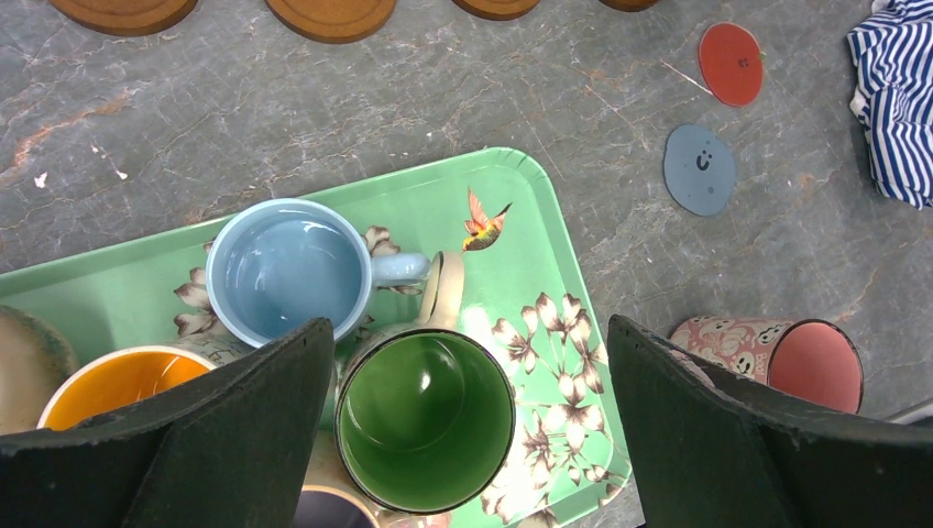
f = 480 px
Q: What's the horizontal offset of the tray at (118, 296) from the tool tip in this view, in cm? A rough figure will do.
A: 24 left
Q: Does the light blue cup at (293, 268) appear on the left or right relative to the tool tip?
A: left
Q: Give me the depth of the tray. Answer in cm. A rough figure will do.
A: 32
Q: how much to nudge the hand left or right for the green cup at (426, 402)
Answer in cm. A rough figure will do.
A: 3 left
Q: How far is the green cup at (426, 402) in front of your fingers, counting only the gripper's forward direction, in cm? A rough figure will do.
A: 7
Q: How far is it, along the gripper's heading, from the fingertips to the light blue cup at (293, 268), in cm? A rough figure will do.
A: 14
